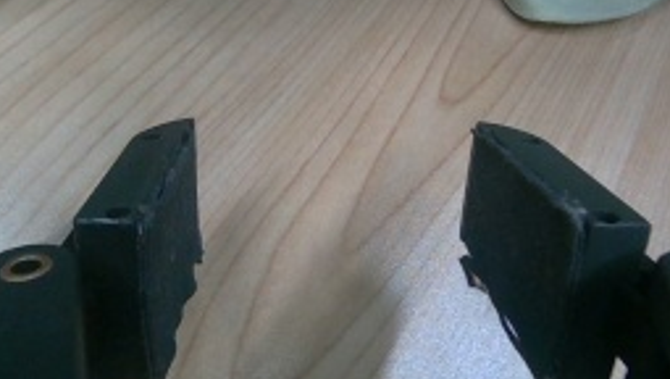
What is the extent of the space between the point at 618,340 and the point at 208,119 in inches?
3.57

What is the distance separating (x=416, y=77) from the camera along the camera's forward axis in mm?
151

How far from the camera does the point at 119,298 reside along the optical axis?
0.07 m

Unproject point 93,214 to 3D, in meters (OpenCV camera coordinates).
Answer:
(-0.030, 0.003, 0.068)

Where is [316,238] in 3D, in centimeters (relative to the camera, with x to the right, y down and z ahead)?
(-0.4, 1.0, 12.4)

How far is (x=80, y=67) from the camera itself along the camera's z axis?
0.13 metres

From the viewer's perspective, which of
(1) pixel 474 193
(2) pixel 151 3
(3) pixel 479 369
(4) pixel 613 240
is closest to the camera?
(4) pixel 613 240

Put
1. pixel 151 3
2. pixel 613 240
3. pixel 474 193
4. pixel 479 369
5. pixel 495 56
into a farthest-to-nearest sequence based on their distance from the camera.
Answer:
pixel 495 56 > pixel 151 3 > pixel 479 369 > pixel 474 193 > pixel 613 240

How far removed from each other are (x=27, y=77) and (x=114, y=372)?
81 mm

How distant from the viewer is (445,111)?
0.15 meters

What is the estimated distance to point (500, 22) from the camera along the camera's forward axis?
6.59 inches

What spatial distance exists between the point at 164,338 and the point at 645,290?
62 mm

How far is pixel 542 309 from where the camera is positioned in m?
0.08

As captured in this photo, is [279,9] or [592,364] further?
[279,9]

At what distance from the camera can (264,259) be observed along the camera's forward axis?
119 mm

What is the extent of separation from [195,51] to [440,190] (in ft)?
0.22

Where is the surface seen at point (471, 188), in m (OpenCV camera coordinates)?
(0.023, 0.000, 0.100)

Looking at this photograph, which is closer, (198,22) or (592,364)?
(592,364)

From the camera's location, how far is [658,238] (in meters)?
0.15

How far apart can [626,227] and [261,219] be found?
0.07m

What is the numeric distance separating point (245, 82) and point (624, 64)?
11.2cm

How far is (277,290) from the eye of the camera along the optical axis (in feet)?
0.38

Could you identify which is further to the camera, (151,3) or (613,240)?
(151,3)
